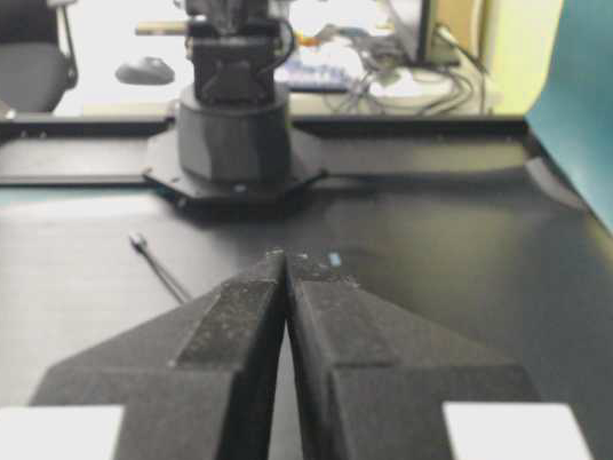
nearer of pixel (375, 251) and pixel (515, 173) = pixel (375, 251)
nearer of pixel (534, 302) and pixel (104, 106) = pixel (534, 302)
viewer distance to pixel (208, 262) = 26.6 inches
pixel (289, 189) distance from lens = 29.1 inches
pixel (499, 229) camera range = 29.5 inches
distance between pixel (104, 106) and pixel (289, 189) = 24.8 inches
